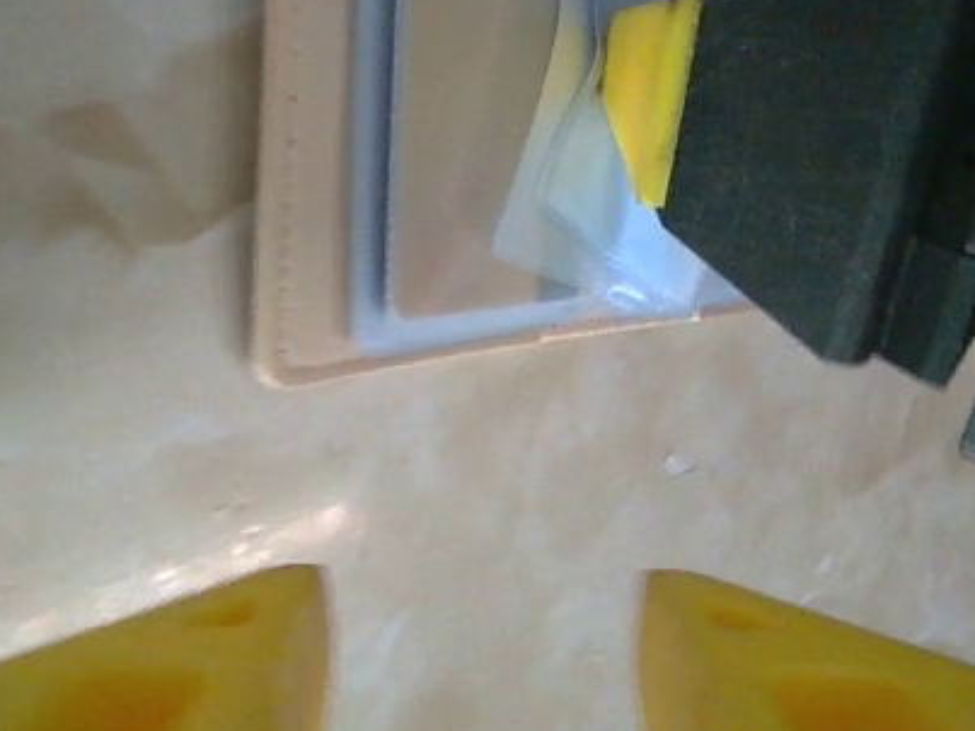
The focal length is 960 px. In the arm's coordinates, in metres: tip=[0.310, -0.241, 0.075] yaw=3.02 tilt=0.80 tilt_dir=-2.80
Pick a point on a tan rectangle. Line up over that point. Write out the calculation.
Tan rectangle: at (465, 18)
Going straight down, the gripper lands at: (209, 466)
Gap right in the image ≈ 0.039 m
Gap up in the image ≈ 0.065 m
Image right, in the arm's axes = (cos(yaw), sin(yaw)) = (cos(3.02), sin(3.02)) = (-0.993, 0.121)
Image up, in the arm's axes = (-sin(yaw), cos(yaw)) = (-0.121, -0.993)
Move = gap right × image right + gap up × image up = 0.039 × (-0.993, 0.121) + 0.065 × (-0.121, -0.993) = (-0.047, -0.060) m
New position = tip + move = (0.310, -0.241) + (-0.047, -0.060) = (0.263, -0.301) m
Distance to move = √((-0.047)² + (-0.060)²) = 0.076 m
Lined up to begin with (within 0.02 m)? 0.076 ≥ 0.02, so no
